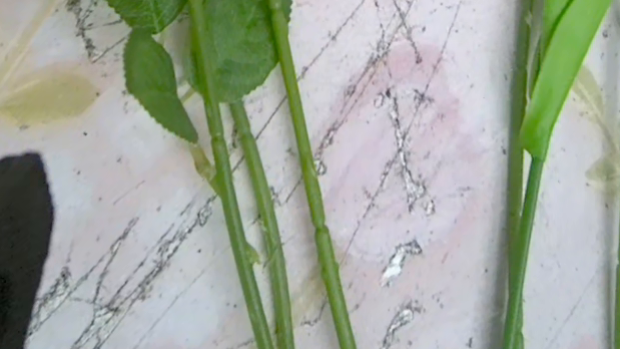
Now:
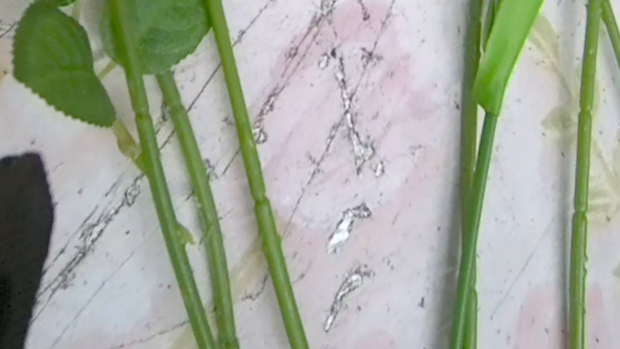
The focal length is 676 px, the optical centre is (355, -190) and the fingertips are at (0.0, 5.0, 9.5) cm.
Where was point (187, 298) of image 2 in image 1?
[253, 317]
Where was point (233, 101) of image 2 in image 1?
[297, 133]
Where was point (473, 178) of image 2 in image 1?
[519, 221]
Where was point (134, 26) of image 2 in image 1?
[212, 57]
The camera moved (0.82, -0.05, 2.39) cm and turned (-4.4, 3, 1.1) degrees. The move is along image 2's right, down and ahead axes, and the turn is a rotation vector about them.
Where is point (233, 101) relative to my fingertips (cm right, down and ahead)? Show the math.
Same point in image 1: (297, 133)
Lens distortion: small
Corrected for the turn = (297, 133) rotated by (4.4, -3, -1.1) degrees = (269, 74)
Parallax in x = 269 − 233 = 36 px
Pixels from centre = 269 − 355 = -86 px
Depth = (focal length × move right − pixels from centre × move ahead) / parallax = (676 × 0.82 − (-86) × 2.39) / 36 = (554.32 − (-205.54)) / 36 = 759.86 / 36 = 21.1 cm
Right of the camera ≈ -3.8 cm
Down from the camera ≈ 8.5 cm
Offset = (right, down, depth) − fingertips = (-3.8, 8.5, 21.1) − (0.0, 5.0, 9.5) = (-3.8, 3.5, 11.6) cm
Would the fingertips close on that exact spot? no
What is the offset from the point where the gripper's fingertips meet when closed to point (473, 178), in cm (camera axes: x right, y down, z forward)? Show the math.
Same point in image 1: (519, 221)
Lens distortion: small, but non-square pixels can throw off triangulation
Estimated depth ≈ 24.0 cm
Right of the camera ≈ 4.2 cm
Down from the camera ≈ 12.2 cm
Offset = (right, down, depth) − fingertips = (4.2, 12.2, 24.0) − (0.0, 5.0, 9.5) = (4.2, 7.2, 14.5) cm
Would the fingertips close on that exact spot? no
